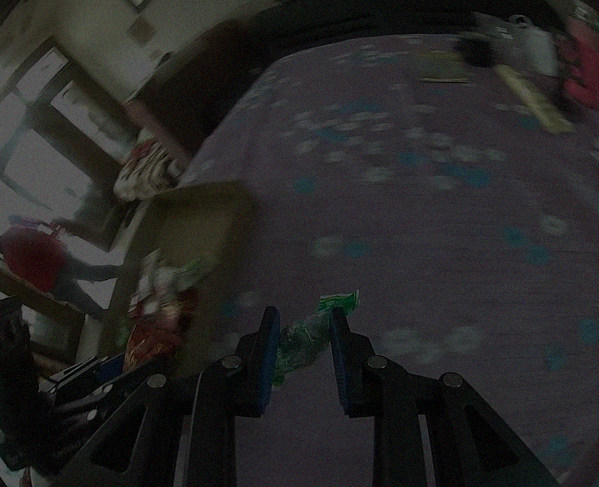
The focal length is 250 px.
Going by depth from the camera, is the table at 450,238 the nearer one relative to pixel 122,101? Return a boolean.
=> true
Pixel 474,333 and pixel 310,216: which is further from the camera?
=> pixel 310,216
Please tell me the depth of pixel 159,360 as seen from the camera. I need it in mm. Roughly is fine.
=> 153 mm
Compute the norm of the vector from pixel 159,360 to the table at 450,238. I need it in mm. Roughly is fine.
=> 251 mm
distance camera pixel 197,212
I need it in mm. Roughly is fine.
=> 342 mm
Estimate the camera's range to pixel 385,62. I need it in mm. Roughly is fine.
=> 347 mm
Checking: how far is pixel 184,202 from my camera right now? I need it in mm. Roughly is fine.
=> 359 mm
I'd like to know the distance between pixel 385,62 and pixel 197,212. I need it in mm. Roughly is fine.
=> 409 mm
